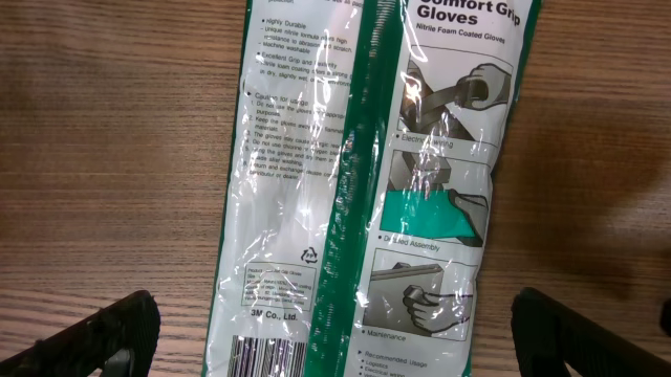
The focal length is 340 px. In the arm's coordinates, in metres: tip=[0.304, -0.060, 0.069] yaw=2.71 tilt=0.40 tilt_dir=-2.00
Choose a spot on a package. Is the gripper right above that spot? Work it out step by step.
Package: at (379, 84)
Spot straight below the gripper: (334, 251)
Offset right in the picture ~ 0.019 m
Offset up in the picture ~ 0.078 m
Picture right, in the arm's axes = (cos(yaw), sin(yaw)) = (cos(2.71), sin(2.71)) = (-0.908, 0.418)
Picture up, in the arm's axes = (-sin(yaw), cos(yaw)) = (-0.418, -0.908)
Move = offset right * picture right + offset up * picture up = 0.019 * (-0.908, 0.418) + 0.078 * (-0.418, -0.908) = (-0.050, -0.063) m
Target = tip + move = (0.304, -0.060) + (-0.050, -0.063) = (0.254, -0.123) m
Distance to move = sqrt((-0.050)**2 + (-0.063)**2) = 0.080 m
Lined up (within 0.02 m)? 0.080 >= 0.02, so no
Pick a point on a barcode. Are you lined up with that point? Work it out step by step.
Barcode: at (264, 357)
Spot straight below the gripper: (334, 251)
Offset right in the picture ~ -0.035 m
Offset up in the picture ~ -0.053 m
Picture right, in the arm's axes = (cos(yaw), sin(yaw)) = (cos(2.71), sin(2.71)) = (-0.908, 0.418)
Picture up, in the arm's axes = (-sin(yaw), cos(yaw)) = (-0.418, -0.908)
Move = offset right * picture right + offset up * picture up = -0.035 * (-0.908, 0.418) + (-0.053) * (-0.418, -0.908) = (0.054, 0.033) m
Target = tip + move = (0.304, -0.060) + (0.054, 0.033) = (0.358, -0.027) m
Distance to move = sqrt(0.054**2 + 0.033**2) = 0.063 m
Lined up (within 0.02 m)? 0.063 >= 0.02, so no
